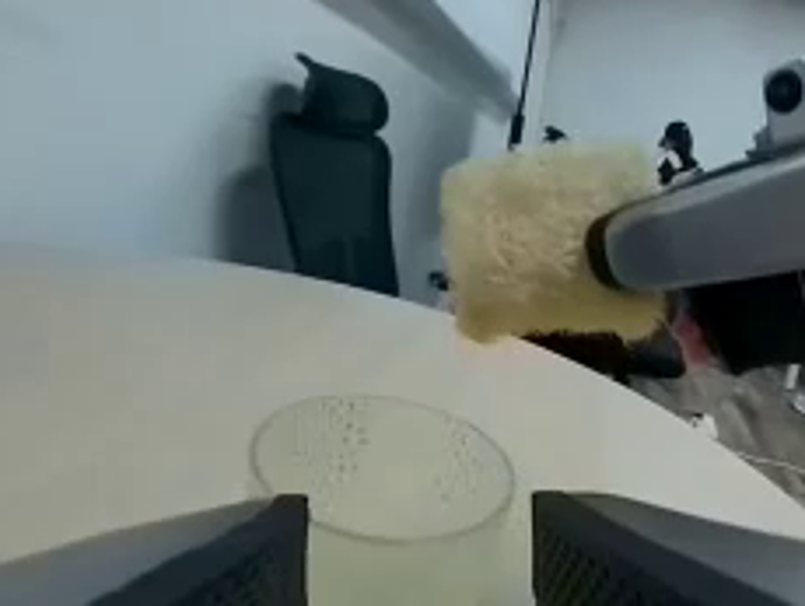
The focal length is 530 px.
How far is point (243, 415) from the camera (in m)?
0.342
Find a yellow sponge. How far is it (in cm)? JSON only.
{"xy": [516, 215], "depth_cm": 16.0}
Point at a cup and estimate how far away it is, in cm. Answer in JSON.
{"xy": [407, 488], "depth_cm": 16.3}
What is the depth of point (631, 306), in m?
0.154
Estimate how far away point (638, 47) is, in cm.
372.0
